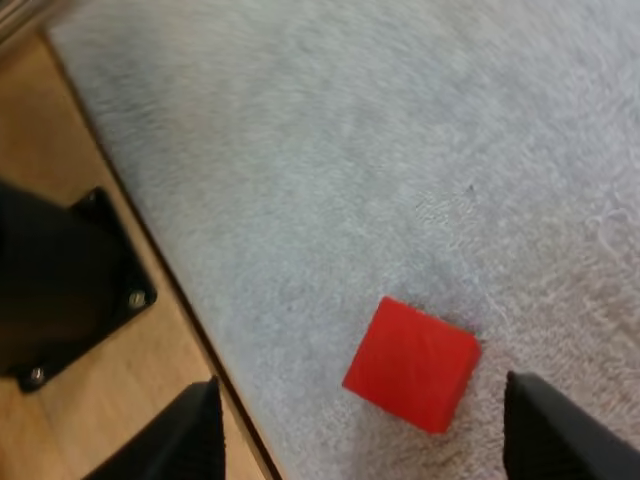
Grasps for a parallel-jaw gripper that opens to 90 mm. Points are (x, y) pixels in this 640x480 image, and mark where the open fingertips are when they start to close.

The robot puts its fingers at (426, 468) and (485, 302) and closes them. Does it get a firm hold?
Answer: Yes

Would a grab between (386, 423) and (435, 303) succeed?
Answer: Yes

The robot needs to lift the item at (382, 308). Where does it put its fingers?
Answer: [[356, 335], [494, 403]]

